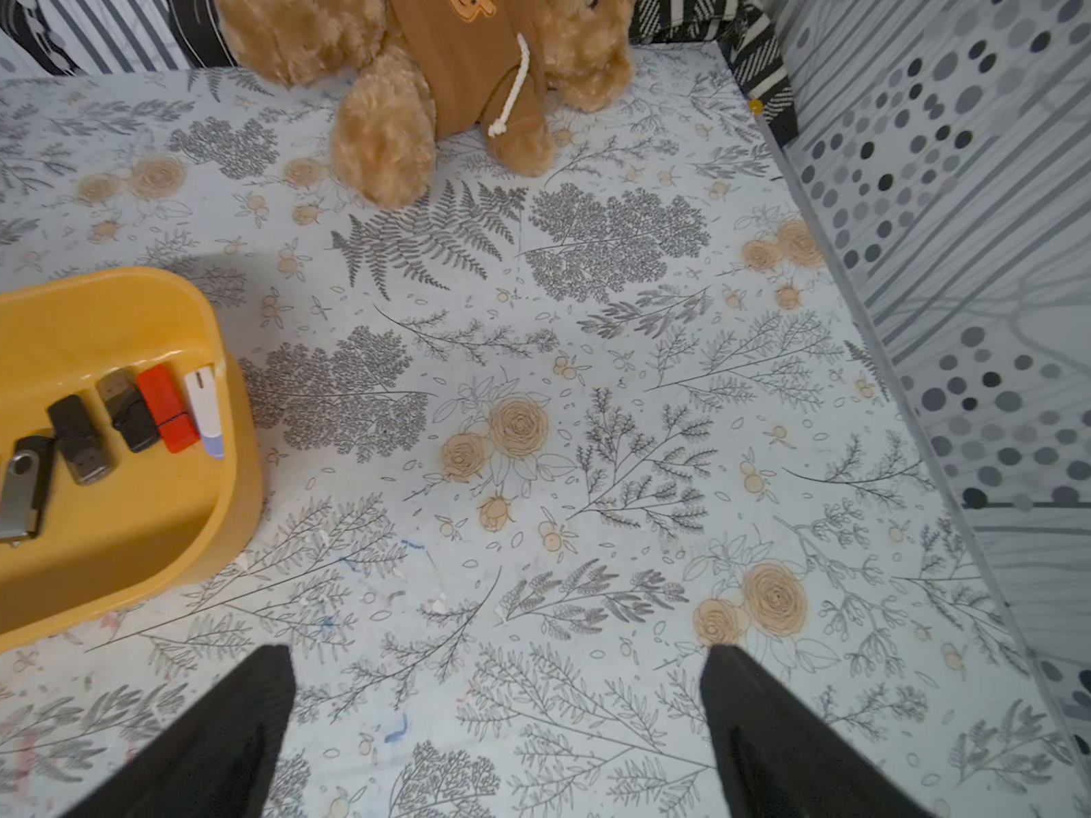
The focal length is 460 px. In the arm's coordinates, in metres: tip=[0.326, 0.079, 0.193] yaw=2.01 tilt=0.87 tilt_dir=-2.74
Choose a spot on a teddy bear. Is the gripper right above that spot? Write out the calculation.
Teddy bear: at (456, 63)
Where the gripper would land: (487, 638)
Error right in the image ≈ -0.027 m
Error up in the image ≈ 0.342 m
Image right, in the arm's axes = (cos(yaw), sin(yaw)) = (cos(2.01), sin(2.01)) = (-0.425, 0.905)
Image up, in the arm's axes = (-sin(yaw), cos(yaw)) = (-0.905, -0.425)
Move = error right × image right + error up × image up = -0.027 × (-0.425, 0.905) + 0.342 × (-0.905, -0.425) = (-0.298, -0.170) m
Target = tip + move = (0.326, 0.079) + (-0.298, -0.170) = (0.028, -0.091) m
Length of the move = √((-0.298)² + (-0.170)²) = 0.343 m
Lined up (within 0.02 m)? 0.343 ≥ 0.02, so no
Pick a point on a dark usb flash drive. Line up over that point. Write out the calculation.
Dark usb flash drive: at (124, 401)
Where the gripper would land: (487, 638)
Error right in the image ≈ -0.223 m
Error up in the image ≈ 0.121 m
Image right, in the arm's axes = (cos(yaw), sin(yaw)) = (cos(2.01), sin(2.01)) = (-0.425, 0.905)
Image up, in the arm's axes = (-sin(yaw), cos(yaw)) = (-0.905, -0.425)
Move = error right × image right + error up × image up = -0.223 × (-0.425, 0.905) + 0.121 × (-0.905, -0.425) = (-0.015, -0.253) m
Target = tip + move = (0.326, 0.079) + (-0.015, -0.253) = (0.311, -0.174) m
Length of the move = √((-0.015)² + (-0.253)²) = 0.253 m
Lined up before moving (within 0.02 m)? 0.253 ≥ 0.02, so no
